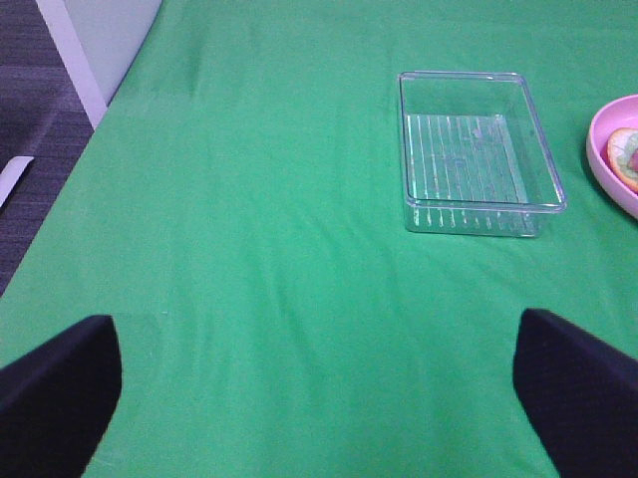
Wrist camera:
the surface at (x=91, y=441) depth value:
11 cm.
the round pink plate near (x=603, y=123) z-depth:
52 cm.
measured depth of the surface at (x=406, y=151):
49 cm.
